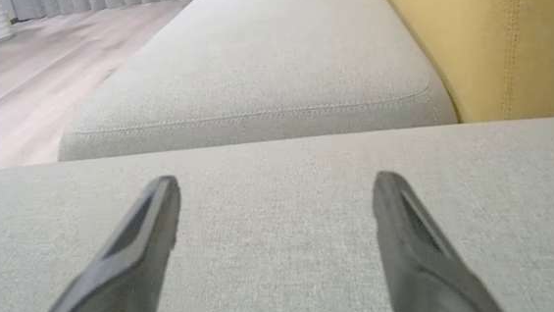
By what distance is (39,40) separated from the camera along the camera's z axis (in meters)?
3.070

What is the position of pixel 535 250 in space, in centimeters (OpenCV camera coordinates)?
(14.2, 5.2, 26.7)

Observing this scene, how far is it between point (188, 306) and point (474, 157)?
0.238 m

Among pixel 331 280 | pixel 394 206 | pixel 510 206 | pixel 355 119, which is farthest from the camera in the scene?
pixel 355 119

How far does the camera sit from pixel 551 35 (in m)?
0.498

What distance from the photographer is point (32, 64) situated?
253.5cm

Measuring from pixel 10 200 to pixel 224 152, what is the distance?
0.193 meters

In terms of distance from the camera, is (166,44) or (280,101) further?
(166,44)

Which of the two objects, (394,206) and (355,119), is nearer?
(394,206)

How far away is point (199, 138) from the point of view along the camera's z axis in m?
0.636

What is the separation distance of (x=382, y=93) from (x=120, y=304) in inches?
22.72

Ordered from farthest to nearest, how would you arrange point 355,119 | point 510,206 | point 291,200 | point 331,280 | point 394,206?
1. point 355,119
2. point 291,200
3. point 510,206
4. point 331,280
5. point 394,206

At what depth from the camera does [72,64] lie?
7.904ft

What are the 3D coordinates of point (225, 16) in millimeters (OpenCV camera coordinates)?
(-110, -296, 1014)

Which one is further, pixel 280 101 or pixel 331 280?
pixel 280 101

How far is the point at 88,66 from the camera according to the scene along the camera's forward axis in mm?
2326

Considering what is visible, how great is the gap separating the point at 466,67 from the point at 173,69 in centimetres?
42.4

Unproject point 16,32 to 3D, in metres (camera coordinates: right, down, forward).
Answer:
(-1.917, -0.905, 3.484)

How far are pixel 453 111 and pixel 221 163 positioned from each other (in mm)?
366

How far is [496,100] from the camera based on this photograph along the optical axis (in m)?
0.567

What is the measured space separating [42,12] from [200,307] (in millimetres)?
4336

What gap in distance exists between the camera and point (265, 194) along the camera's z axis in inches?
14.03

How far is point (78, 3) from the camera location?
387.9 centimetres
